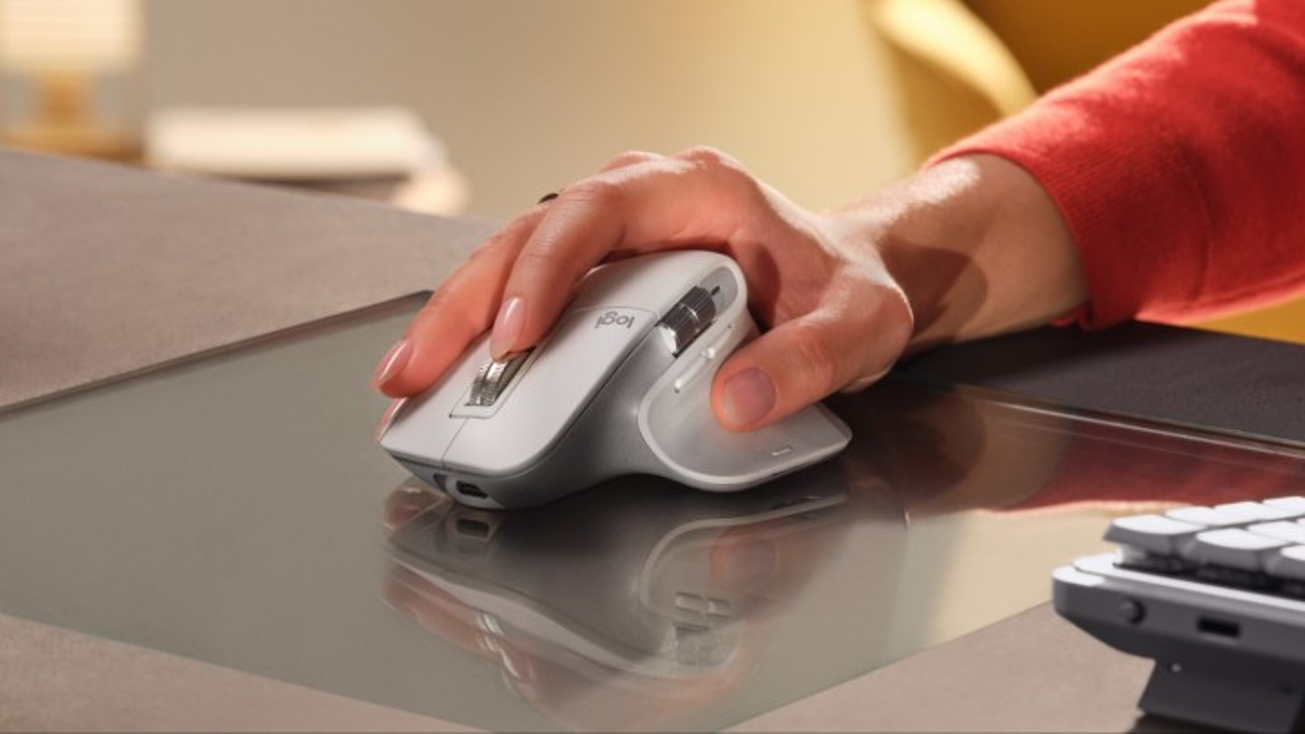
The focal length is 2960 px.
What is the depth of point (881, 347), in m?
0.738
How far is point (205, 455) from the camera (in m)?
0.688
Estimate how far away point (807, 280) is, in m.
0.748
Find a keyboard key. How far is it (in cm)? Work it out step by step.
Location: (1233, 548)
Edges: (1186, 548), (1289, 544)
Size in pixels = sqrt((1289 - 1186)**2 + (548 - 544)**2) = 103 px
Physical size ~ 1.9 cm
Depth = focal length * physical size / size in pixels = 2960 * 1.9 / 103 = 54.6 cm
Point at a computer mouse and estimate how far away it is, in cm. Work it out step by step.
Location: (606, 395)
Edges: (381, 443), (823, 406)
Size in pixels = sqrt((823 - 381)**2 + (443 - 406)**2) = 444 px
Physical size ~ 10.0 cm
Depth = focal length * physical size / size in pixels = 2960 * 10.0 / 444 = 66.7 cm
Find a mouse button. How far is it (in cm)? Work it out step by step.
Location: (551, 390)
Edges: (470, 470), (637, 309)
Size in pixels = sqrt((637 - 470)**2 + (470 - 309)**2) = 232 px
Physical size ~ 5.1 cm
Depth = focal length * physical size / size in pixels = 2960 * 5.1 / 232 = 65.1 cm
